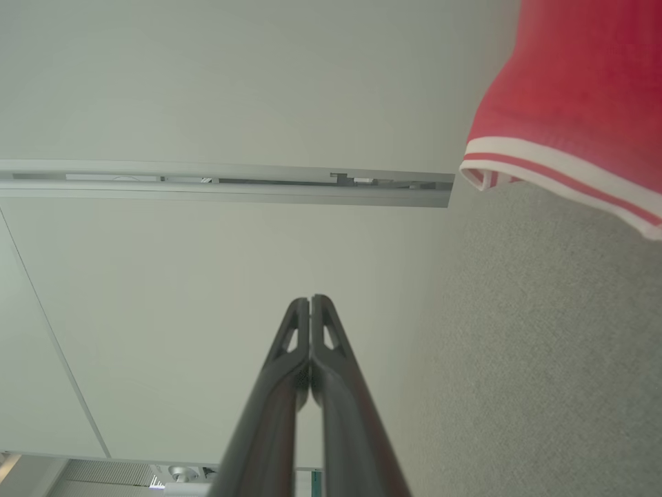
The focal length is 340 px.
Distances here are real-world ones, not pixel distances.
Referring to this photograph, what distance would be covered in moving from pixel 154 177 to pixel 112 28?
270mm

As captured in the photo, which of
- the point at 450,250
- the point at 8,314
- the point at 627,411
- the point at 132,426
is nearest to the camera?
the point at 627,411

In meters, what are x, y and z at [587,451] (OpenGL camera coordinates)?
(0.141, -0.111, -0.182)

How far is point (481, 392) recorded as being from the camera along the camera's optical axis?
29.4cm

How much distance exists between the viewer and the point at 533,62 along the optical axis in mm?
160

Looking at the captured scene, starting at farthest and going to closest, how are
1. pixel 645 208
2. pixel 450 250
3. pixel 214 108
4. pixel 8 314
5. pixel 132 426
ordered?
pixel 132 426
pixel 8 314
pixel 214 108
pixel 450 250
pixel 645 208

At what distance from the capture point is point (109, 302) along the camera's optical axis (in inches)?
33.32

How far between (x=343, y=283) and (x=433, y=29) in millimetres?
522

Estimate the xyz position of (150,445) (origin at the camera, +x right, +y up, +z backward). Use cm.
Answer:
(-63.7, -69.5, -110.0)

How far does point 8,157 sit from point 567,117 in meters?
0.986

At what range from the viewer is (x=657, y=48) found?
119mm

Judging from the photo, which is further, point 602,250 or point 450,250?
point 450,250

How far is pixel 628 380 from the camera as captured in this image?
0.164 m

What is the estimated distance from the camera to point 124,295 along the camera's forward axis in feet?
2.743

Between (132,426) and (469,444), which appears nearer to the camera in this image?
(469,444)

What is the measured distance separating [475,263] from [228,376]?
84.1cm

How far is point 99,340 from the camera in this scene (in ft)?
2.961

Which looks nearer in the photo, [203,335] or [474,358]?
[474,358]

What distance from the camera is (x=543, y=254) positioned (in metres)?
0.235

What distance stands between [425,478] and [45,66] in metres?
0.957

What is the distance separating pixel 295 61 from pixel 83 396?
1159 mm

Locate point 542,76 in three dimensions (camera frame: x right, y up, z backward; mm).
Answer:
(91, 73, -155)

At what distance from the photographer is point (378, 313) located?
85.4 cm
